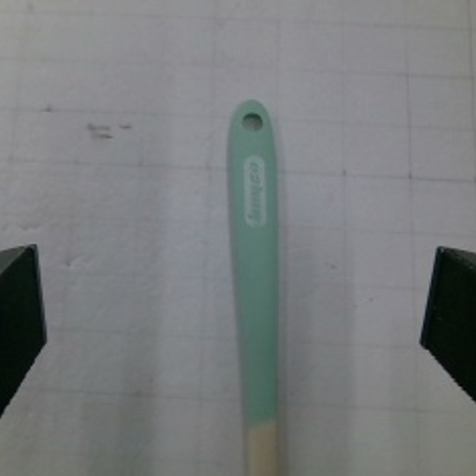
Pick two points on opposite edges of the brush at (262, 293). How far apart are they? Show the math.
Actual size ≈ 1.5 cm
Opposite edges: (235, 294), (279, 293)
Size in the image = √((279 − 235)² + (294 − 293)²) = 44 px
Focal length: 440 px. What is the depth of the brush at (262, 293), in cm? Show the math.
Distance from the camera = focal length × actual size ÷ size in the image = 440 × 1.5 ÷ 44 = 15.0 cm
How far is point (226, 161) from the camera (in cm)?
15.7
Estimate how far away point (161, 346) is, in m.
0.15
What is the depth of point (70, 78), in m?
0.16
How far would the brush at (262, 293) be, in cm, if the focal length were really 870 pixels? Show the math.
Distance from the camera = focal length × actual size ÷ size in the image = 870 × 1.5 ÷ 44 = 29.7 cm
